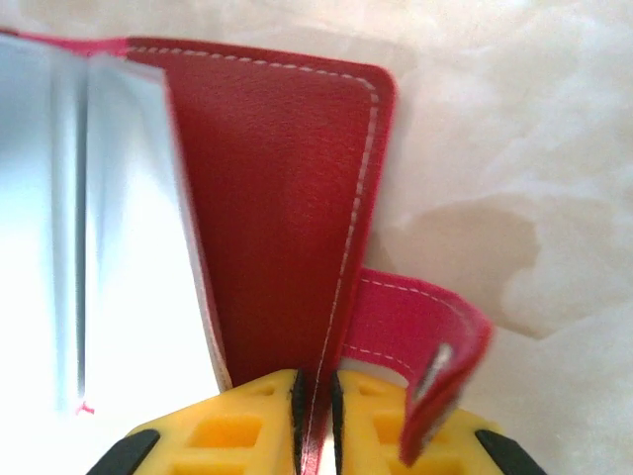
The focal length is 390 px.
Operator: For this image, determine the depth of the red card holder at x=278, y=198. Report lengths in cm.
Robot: about 8.6 cm
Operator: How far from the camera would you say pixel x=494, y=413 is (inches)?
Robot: about 3.3 in
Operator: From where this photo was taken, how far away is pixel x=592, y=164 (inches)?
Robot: about 2.8 in
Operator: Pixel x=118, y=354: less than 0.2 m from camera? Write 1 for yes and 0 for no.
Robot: 1
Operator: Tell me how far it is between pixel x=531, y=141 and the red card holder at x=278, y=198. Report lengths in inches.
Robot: about 2.0 in
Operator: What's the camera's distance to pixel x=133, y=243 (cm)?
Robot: about 8.9 cm
